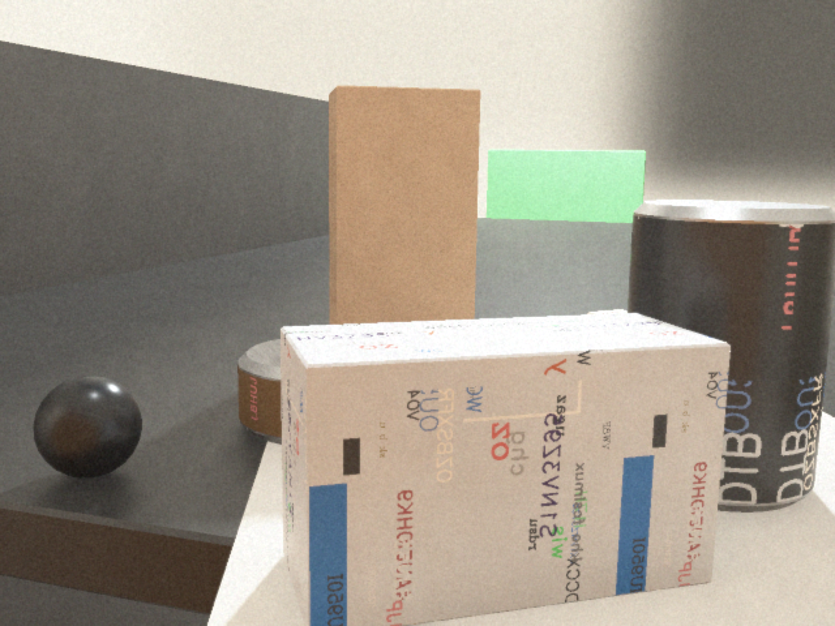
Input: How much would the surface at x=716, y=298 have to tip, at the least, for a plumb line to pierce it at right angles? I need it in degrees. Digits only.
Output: 90
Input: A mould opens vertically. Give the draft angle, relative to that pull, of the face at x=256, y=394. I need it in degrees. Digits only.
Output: 0
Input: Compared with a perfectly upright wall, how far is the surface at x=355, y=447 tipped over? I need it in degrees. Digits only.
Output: 0
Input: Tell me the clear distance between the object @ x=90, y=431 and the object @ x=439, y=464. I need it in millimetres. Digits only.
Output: 90
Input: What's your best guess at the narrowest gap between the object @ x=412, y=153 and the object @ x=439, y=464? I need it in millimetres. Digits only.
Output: 245
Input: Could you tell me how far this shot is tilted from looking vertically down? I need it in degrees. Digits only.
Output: 80
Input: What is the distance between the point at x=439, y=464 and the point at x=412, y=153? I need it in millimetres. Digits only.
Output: 319
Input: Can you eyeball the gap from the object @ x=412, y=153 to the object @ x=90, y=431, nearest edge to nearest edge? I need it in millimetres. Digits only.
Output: 189
